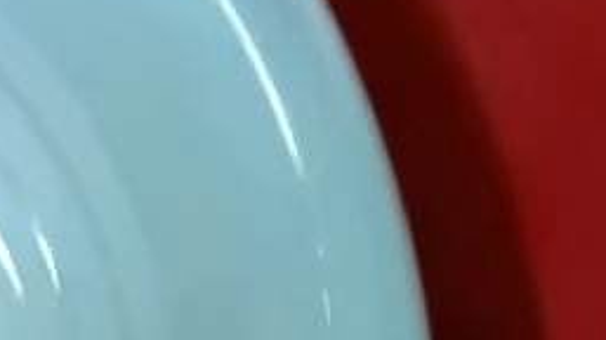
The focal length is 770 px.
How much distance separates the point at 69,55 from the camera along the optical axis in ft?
0.29

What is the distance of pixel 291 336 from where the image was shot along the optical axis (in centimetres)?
8.5

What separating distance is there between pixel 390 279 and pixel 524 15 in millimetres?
32

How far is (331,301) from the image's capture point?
82 millimetres

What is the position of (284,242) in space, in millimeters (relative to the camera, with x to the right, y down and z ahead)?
(-2, 8, 83)

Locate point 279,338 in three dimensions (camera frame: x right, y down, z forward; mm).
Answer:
(-2, 19, 85)

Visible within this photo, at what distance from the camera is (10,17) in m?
0.09

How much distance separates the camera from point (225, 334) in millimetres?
88

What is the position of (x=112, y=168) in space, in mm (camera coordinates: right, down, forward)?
(-21, 0, 89)

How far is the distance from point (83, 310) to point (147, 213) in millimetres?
16

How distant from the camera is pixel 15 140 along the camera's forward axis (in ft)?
0.31

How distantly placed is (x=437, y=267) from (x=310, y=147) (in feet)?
0.07

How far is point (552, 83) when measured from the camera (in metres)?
0.08

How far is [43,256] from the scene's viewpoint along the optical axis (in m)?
0.10

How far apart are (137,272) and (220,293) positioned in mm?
10

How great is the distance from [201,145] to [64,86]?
0.02 meters

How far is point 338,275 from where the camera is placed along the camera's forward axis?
82mm

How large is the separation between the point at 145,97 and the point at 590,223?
51mm
